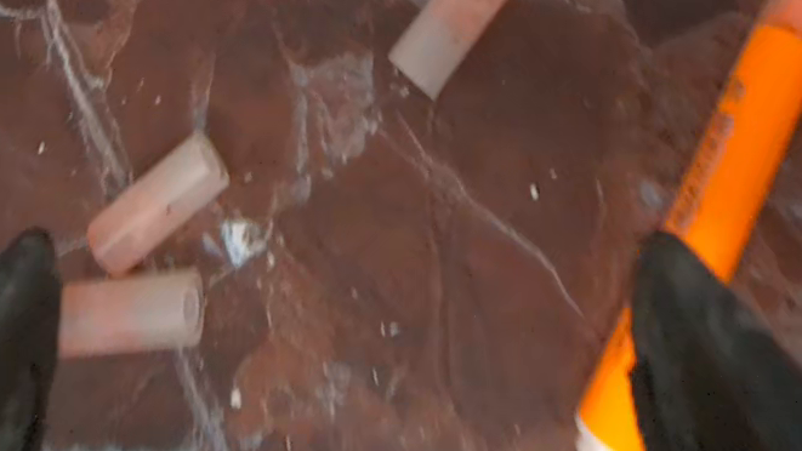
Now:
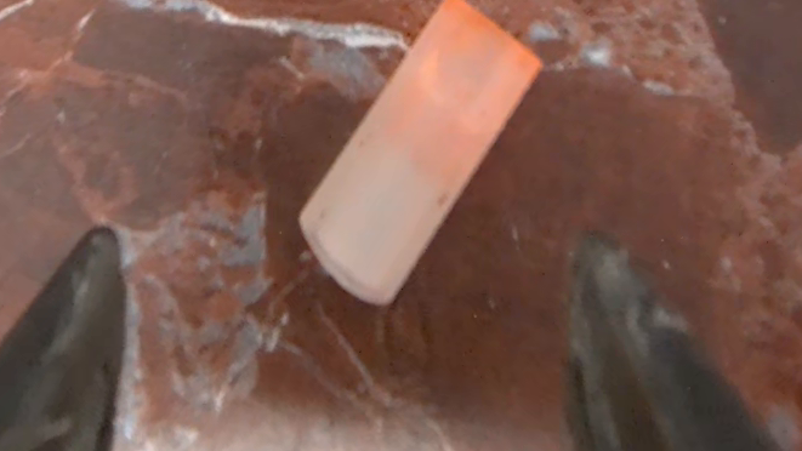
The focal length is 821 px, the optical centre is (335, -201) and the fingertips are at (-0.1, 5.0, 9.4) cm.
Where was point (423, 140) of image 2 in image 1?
[450, 15]
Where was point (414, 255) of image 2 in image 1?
[444, 74]
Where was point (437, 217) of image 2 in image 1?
[458, 56]
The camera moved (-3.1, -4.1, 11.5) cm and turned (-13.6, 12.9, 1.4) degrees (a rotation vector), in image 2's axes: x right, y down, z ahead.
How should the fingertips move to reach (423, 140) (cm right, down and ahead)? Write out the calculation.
In image 1: (450, 15)
Lens distortion: small
Without the rotation = (450, 15) rotated by (13.6, -12.9, -1.4) degrees = (265, -187)
Shift in y = -187 - 140 = -327 px
Pixels from centre = -187 - (-201) = 14 px
Depth = (focal length · move down - pixels from centre · move ahead) / shift = (821 · (-4.1) - 14 · 11.5) / (-327) = (-3366.1 - 161) / (-327) = -3527.1 / (-327) = 10.8 cm
Right of the camera ≈ 1.2 cm
Down from the camera ≈ 4.2 cm
Offset = (right, down, depth) - fingertips = (1.2, 4.2, 10.8) - (-0.1, 5.0, 9.4) = (1.3, -0.8, 1.4) cm
Is that point where the fingertips would close? no
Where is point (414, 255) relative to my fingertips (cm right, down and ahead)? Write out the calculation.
In image 1: (444, 74)
Lens distortion: small
Without the rotation = (444, 74) rotated by (13.6, -12.9, -1.4) degrees = (261, -132)
Shift in y = -132 - 255 = -387 px
Pixels from centre = -132 - (-201) = 69 px
Depth = (focal length · move down - pixels from centre · move ahead) / shift = (821 · (-4.1) - 69 · 11.5) / (-387) = (-3366.1 - 793.5) / (-387) = -4159.6 / (-387) = 10.7 cm
Right of the camera ≈ 1.0 cm
Down from the camera ≈ 5.6 cm
Offset = (right, down, depth) - fingertips = (1.0, 5.6, 10.7) - (-0.1, 5.0, 9.4) = (1.1, 0.6, 1.3) cm
Is that point where the fingertips would close? maybe
